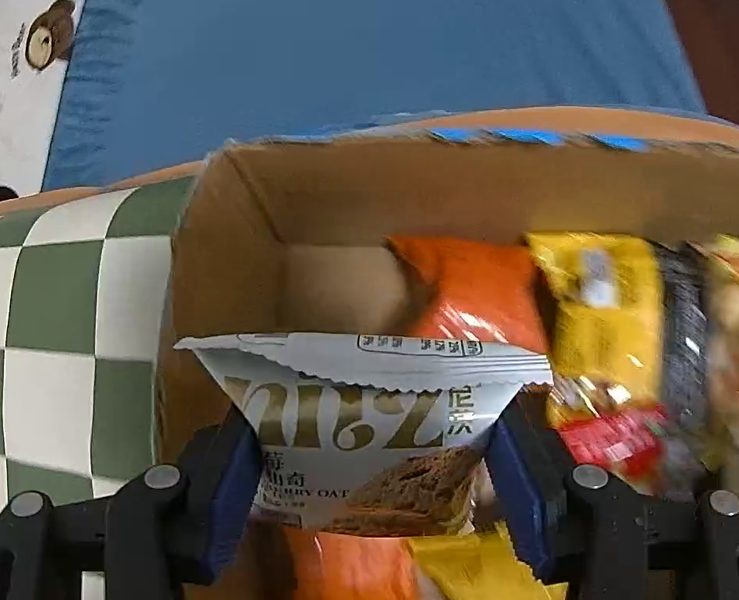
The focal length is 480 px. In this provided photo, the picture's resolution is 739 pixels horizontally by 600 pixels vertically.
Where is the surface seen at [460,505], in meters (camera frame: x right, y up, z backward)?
(0.023, -0.054, -0.115)

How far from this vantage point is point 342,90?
2.357 ft

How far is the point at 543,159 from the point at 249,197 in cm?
14.0

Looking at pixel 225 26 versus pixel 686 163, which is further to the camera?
pixel 225 26

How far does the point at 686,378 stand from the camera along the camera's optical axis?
22.6 centimetres

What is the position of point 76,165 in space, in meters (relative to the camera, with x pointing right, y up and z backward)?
(-0.533, 0.231, -0.721)

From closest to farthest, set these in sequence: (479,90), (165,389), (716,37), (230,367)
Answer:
(230,367) < (165,389) < (479,90) < (716,37)

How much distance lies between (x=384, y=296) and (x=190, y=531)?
219 mm

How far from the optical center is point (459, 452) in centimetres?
10.5

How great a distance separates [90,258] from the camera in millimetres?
286

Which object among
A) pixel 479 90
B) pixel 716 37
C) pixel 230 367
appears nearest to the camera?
pixel 230 367

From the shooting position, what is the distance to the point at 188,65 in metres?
0.742

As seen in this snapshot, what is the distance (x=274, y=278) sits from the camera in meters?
0.275

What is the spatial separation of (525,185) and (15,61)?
1.050 meters

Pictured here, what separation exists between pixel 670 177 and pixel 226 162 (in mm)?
213

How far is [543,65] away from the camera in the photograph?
698mm

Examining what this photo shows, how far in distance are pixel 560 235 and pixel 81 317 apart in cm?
30.8

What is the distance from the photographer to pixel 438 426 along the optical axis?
102 mm

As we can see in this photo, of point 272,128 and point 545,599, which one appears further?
point 272,128

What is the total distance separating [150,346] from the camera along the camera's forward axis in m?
0.272

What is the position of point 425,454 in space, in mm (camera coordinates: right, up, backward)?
(13, -35, -104)

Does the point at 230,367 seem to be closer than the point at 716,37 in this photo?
Yes

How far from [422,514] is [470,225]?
17.4 cm
